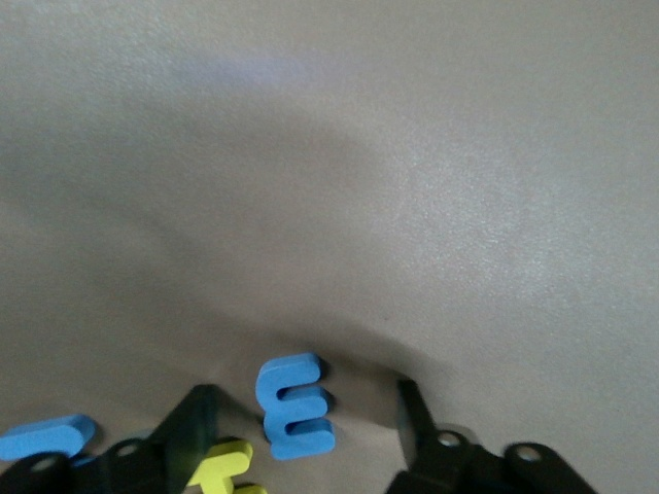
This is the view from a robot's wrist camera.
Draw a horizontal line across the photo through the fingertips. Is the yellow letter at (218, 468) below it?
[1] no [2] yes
[2]
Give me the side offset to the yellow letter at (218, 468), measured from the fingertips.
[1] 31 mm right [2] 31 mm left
[2]
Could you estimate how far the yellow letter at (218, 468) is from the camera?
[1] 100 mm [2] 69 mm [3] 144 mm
[3]
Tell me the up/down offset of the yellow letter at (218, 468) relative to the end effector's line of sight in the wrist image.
18 mm down
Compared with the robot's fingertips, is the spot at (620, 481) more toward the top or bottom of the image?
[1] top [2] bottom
[2]
